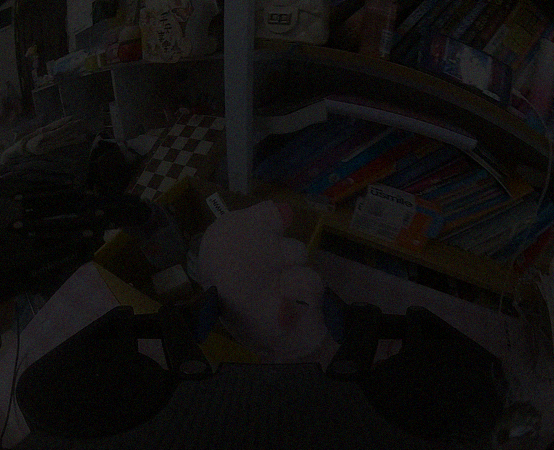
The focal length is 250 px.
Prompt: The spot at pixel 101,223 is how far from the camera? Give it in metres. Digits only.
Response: 0.149

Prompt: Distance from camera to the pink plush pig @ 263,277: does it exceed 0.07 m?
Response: Yes.

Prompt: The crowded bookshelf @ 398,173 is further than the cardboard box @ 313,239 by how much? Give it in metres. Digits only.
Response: 0.088

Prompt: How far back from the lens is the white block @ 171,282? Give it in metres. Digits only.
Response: 0.355

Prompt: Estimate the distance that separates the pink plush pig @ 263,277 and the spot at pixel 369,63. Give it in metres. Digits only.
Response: 0.300

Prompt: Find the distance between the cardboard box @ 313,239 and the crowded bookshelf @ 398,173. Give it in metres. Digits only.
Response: 0.222

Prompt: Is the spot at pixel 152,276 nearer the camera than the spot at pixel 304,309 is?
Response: No.

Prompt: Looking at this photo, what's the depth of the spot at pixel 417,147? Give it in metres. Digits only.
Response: 0.360

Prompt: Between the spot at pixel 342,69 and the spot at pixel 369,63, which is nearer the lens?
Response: spot at pixel 369,63

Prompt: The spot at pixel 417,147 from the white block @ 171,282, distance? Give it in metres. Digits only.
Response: 0.443

